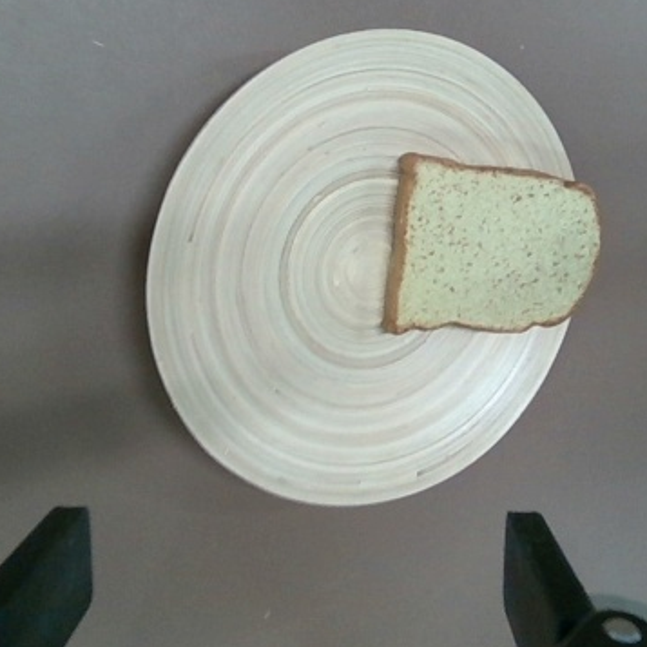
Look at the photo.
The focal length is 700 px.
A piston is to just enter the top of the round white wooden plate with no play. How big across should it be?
280 mm
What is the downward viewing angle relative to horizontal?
61 deg
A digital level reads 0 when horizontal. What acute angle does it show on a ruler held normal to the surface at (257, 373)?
77 deg
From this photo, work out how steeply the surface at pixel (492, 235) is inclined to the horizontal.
14 deg
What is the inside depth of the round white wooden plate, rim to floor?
29 mm
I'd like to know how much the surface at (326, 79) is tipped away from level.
23 deg
